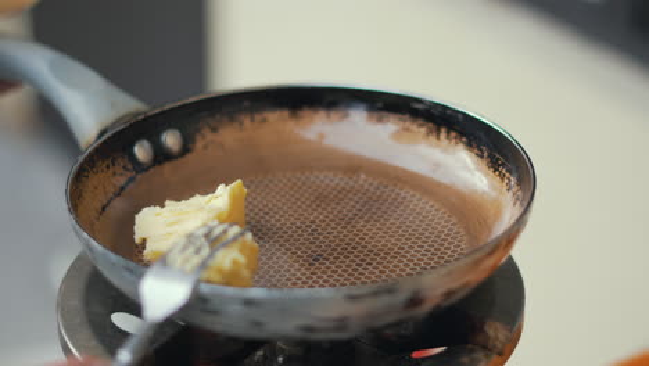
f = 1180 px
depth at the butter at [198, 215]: 53.6 centimetres
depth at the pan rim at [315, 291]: 45.9 centimetres
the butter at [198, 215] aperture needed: 5.7 centimetres
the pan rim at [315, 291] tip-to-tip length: 19.1 centimetres
